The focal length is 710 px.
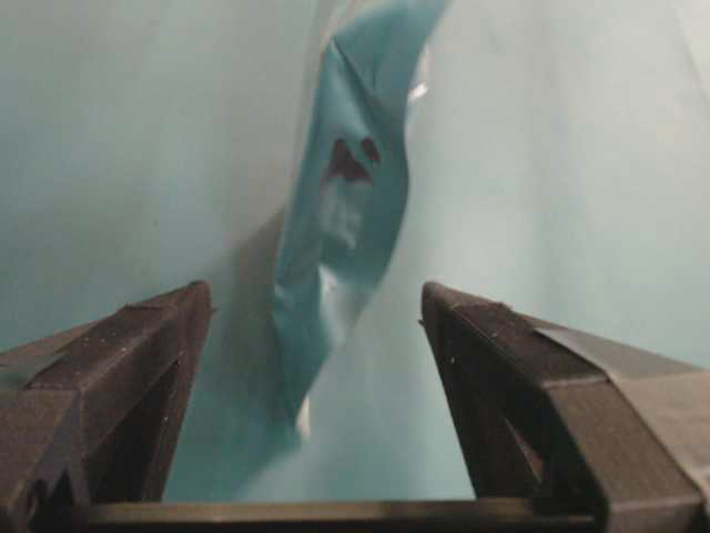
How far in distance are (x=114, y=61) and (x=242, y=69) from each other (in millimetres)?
48

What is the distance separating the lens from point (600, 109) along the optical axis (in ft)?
1.056

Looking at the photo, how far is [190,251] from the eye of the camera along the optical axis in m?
0.224

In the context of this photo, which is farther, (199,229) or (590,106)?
(590,106)

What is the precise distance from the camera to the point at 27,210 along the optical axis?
22.0 centimetres

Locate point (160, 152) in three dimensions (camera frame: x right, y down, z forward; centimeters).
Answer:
(-6.2, -3.7, 24.2)

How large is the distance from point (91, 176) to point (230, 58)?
0.083 m

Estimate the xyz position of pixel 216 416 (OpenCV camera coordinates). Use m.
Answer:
(-0.035, 0.043, 0.196)

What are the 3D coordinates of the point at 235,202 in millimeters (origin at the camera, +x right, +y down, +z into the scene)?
(-36, -20, 239)

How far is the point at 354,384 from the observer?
0.211 m

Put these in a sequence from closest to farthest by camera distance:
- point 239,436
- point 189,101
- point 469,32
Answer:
point 239,436 → point 189,101 → point 469,32

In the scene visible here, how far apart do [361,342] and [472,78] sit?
0.150m

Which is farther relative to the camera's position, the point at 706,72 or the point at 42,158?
the point at 706,72

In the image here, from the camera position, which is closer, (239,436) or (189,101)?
(239,436)

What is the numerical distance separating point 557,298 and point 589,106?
0.386ft

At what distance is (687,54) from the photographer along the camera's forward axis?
37.2 cm

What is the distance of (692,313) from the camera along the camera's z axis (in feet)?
0.850

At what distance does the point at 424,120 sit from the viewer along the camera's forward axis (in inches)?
11.31

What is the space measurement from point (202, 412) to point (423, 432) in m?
0.064

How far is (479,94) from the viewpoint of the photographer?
1.005 feet

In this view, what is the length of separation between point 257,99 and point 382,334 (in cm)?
10.9

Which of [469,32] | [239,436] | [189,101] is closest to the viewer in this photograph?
[239,436]

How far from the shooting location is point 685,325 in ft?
0.836
